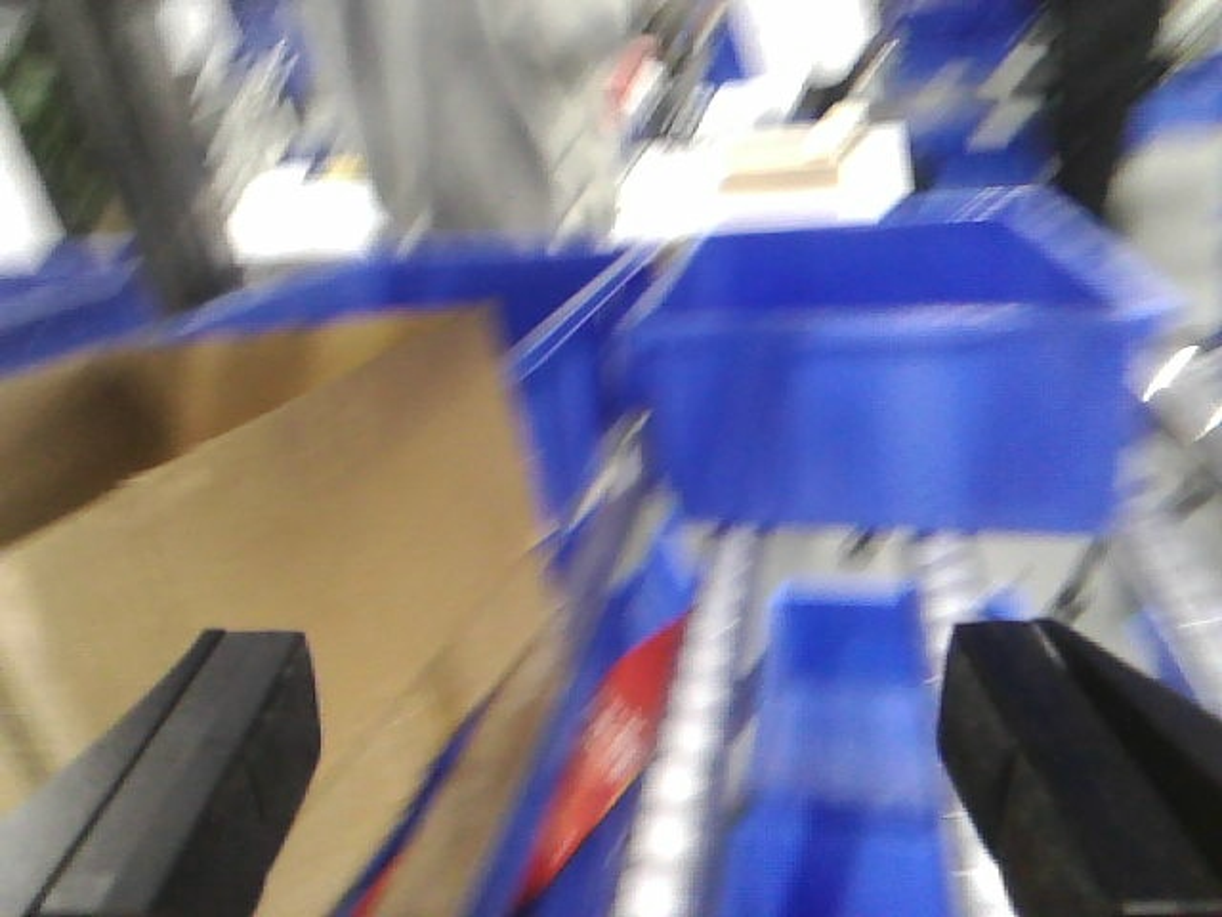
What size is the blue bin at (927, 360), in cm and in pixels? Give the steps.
Physical size ≈ 34.6 cm
Edge pixels: (619, 360), (1129, 360)
Size in the image = 1129 - 619 = 510 px
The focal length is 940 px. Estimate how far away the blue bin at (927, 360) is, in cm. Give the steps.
Distance = focal length · physical size / size in the image = 940 · 34.6 / 510 = 63.8 cm
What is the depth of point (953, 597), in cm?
62.4
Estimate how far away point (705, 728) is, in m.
0.525
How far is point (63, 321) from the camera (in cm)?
95.8
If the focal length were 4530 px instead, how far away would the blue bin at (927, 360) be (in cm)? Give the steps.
Distance = focal length · physical size / size in the image = 4530 · 34.6 / 510 = 307.3 cm
